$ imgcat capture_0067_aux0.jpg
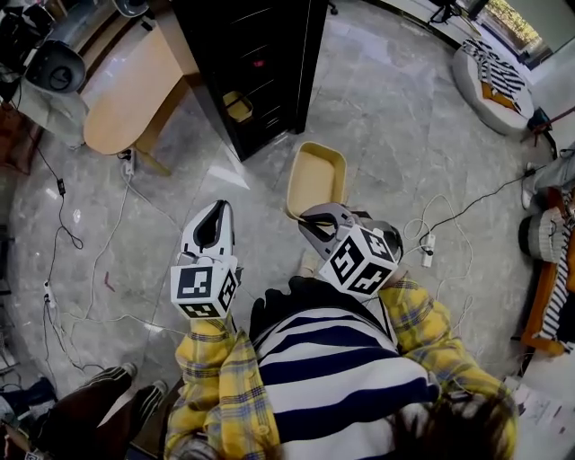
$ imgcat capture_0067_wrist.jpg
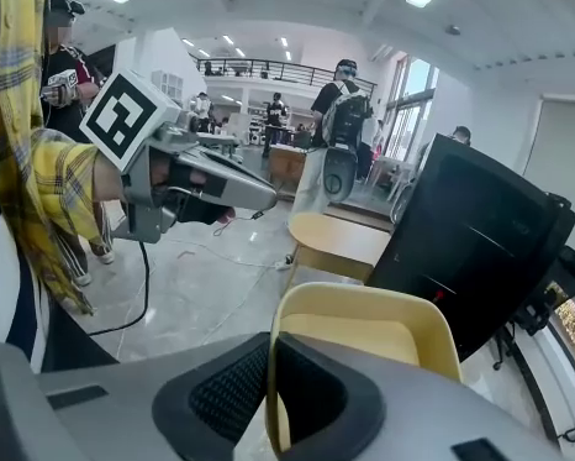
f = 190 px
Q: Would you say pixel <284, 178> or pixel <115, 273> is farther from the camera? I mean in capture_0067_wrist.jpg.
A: pixel <284, 178>
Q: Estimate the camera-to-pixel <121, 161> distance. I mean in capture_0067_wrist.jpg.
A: 4.3 inches
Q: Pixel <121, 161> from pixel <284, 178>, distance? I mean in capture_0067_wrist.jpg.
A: 76.7 inches
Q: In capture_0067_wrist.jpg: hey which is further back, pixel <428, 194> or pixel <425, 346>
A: pixel <428, 194>
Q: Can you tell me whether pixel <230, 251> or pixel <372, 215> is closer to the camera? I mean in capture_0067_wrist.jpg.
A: pixel <230, 251>
